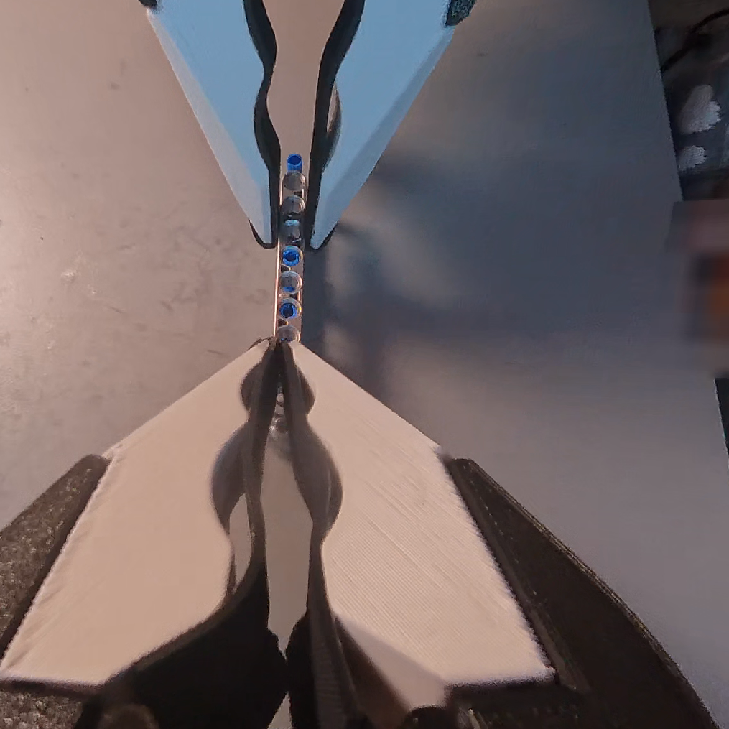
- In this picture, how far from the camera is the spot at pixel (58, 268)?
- That's 7.2 in.
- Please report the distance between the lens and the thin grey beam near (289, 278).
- 6.3 in or so.
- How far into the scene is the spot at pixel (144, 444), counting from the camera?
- Approximately 3.7 in.
